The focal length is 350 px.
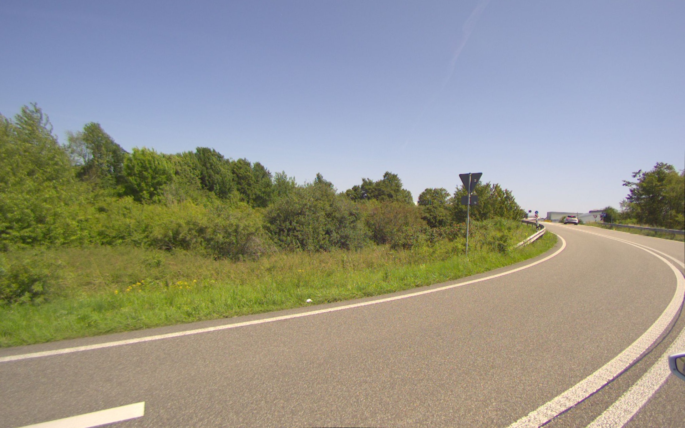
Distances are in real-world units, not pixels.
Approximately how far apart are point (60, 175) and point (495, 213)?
37.7 metres

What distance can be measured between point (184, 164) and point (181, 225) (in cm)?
6347

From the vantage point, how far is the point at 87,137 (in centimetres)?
5720

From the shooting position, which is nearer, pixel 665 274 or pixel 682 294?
pixel 682 294

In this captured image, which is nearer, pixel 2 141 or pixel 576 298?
pixel 576 298

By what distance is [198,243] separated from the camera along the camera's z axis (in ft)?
64.7

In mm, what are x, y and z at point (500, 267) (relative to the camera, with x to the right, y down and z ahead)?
(4801, 1507, 10838)

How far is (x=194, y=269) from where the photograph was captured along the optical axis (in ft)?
29.7

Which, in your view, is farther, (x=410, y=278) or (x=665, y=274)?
(x=665, y=274)

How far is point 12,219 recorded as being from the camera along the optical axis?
55.1 ft

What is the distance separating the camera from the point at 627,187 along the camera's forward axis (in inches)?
2024

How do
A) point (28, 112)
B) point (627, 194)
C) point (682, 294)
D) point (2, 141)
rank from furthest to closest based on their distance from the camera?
point (627, 194), point (28, 112), point (2, 141), point (682, 294)

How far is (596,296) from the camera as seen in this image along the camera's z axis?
275 inches

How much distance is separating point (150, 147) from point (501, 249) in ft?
181

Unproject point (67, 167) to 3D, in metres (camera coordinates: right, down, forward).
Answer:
(-19.03, -3.27, 24.11)

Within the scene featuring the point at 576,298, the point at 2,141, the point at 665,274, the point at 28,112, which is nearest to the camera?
the point at 576,298

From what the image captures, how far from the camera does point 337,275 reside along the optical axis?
945 cm

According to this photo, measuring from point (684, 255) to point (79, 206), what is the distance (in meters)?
30.7

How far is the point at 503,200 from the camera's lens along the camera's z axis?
36.9 m

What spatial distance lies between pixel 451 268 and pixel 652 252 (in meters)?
11.7

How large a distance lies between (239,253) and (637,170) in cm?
5376

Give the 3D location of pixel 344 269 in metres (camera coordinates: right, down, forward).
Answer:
(-0.01, 1.50, 10.29)

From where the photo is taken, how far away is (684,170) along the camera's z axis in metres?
41.9
